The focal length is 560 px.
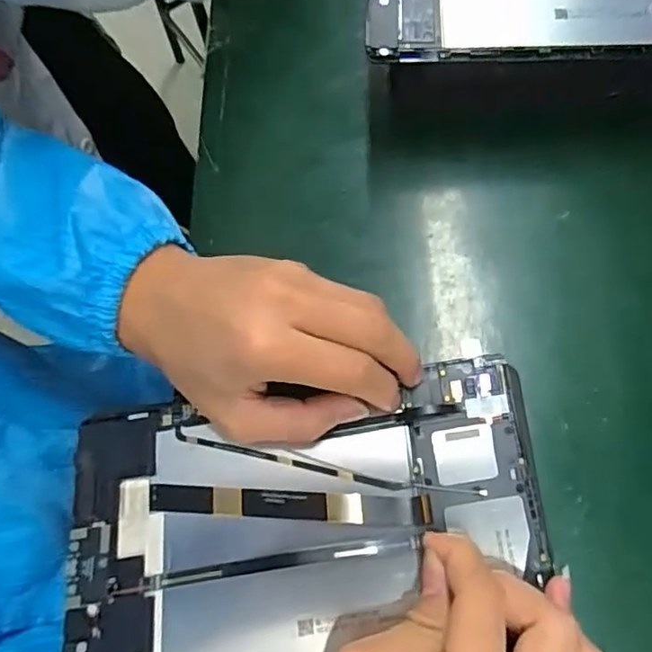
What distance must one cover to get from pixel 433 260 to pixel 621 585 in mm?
214

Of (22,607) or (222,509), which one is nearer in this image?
(222,509)

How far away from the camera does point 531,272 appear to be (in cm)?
34.3

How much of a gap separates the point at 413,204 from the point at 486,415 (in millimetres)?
151

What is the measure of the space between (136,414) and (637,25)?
1.219 feet

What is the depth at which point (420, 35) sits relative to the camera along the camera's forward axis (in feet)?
1.031

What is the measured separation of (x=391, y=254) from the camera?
1.197 ft

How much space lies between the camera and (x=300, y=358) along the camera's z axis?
263mm

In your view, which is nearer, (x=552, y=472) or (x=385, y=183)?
(x=552, y=472)

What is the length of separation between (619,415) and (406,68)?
0.242m

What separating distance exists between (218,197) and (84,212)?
10.8cm

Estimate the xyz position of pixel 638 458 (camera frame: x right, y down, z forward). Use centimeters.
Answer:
(17.8, 7.5, 30.3)

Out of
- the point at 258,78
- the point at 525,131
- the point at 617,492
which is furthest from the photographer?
the point at 258,78

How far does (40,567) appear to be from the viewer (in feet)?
1.189

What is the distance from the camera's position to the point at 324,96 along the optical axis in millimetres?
415

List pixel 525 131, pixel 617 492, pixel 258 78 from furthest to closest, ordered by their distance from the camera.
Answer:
pixel 258 78 > pixel 525 131 > pixel 617 492

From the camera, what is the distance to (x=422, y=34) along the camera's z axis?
0.315 m

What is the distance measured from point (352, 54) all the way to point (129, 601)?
0.387 m

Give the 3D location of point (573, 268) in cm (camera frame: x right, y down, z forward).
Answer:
(15.8, -3.7, 33.6)

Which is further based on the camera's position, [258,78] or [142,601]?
[258,78]

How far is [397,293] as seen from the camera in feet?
1.170

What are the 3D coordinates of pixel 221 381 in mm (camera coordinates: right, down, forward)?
(-48, 26, 283)

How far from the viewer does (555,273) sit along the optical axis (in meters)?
0.338
